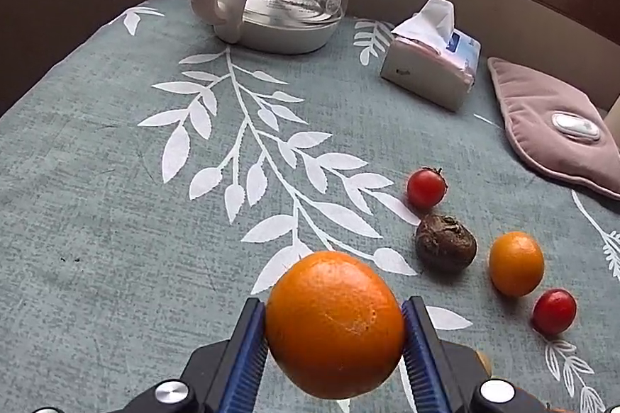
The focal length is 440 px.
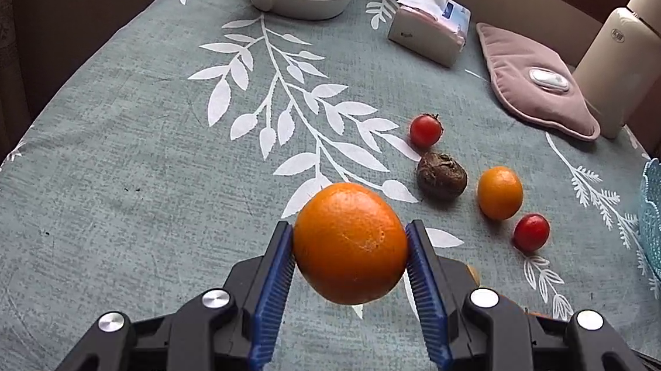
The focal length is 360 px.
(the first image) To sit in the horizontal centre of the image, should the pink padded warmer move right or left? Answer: left
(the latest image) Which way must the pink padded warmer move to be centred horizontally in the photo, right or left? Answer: left
